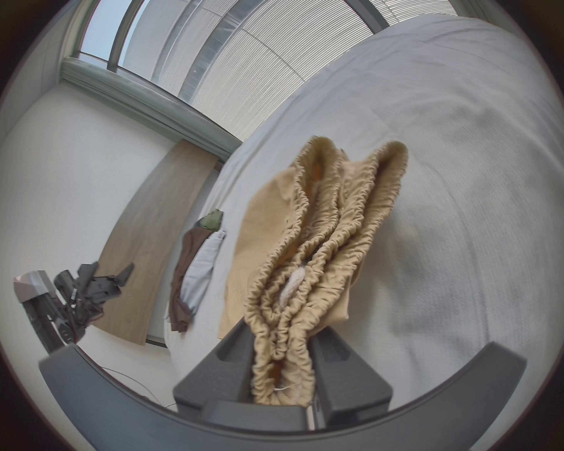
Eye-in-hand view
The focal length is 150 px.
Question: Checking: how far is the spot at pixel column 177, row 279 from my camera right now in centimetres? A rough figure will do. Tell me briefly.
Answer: 43 centimetres or so.

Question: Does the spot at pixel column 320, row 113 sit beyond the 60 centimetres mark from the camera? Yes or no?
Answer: no

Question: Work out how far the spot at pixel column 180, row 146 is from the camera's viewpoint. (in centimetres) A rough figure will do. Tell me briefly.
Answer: It's about 106 centimetres away.

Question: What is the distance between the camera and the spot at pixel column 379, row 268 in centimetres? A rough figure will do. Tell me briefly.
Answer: 10 centimetres or so.

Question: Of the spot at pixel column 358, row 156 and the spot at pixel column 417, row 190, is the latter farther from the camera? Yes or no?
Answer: no

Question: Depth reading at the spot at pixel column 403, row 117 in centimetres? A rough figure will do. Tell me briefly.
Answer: Estimated at 12 centimetres.

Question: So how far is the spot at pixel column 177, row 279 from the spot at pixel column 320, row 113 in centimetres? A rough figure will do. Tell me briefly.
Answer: roughly 63 centimetres

